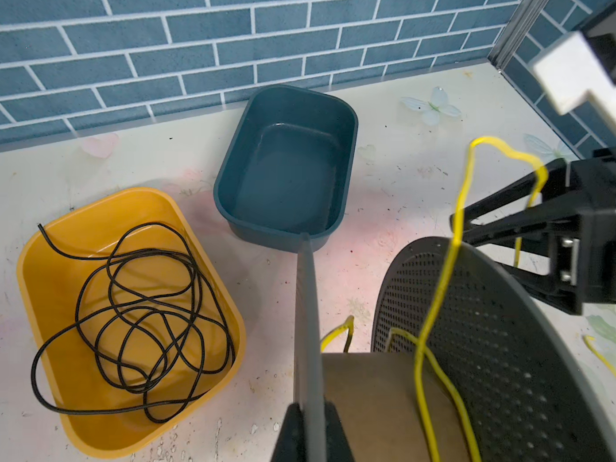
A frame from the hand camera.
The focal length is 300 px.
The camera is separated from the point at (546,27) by 627 millimeters.
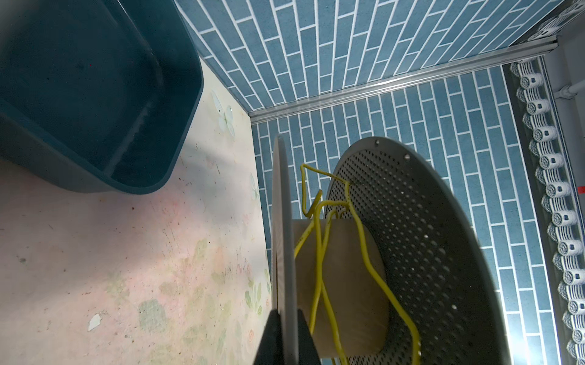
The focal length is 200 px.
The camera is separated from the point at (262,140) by 797 millimeters.
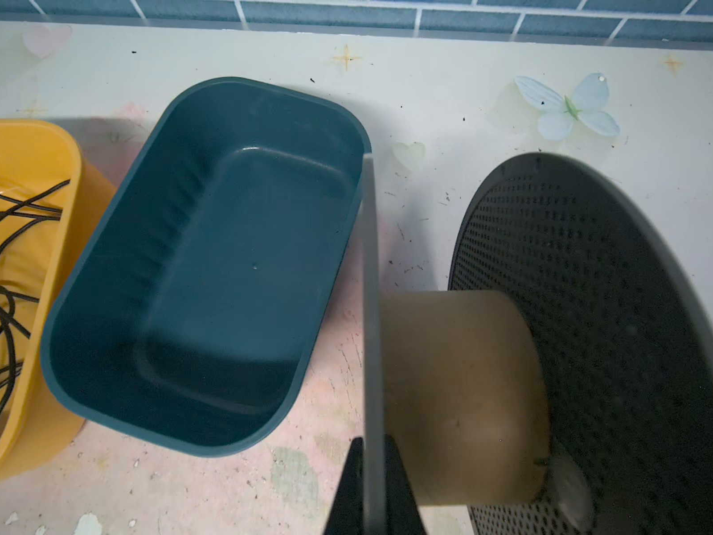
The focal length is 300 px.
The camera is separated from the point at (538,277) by 104 millimeters.
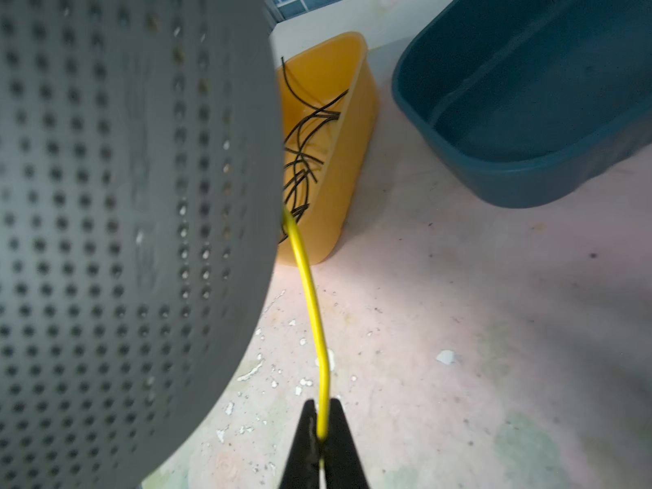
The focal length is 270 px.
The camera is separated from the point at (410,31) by 354 millimeters.
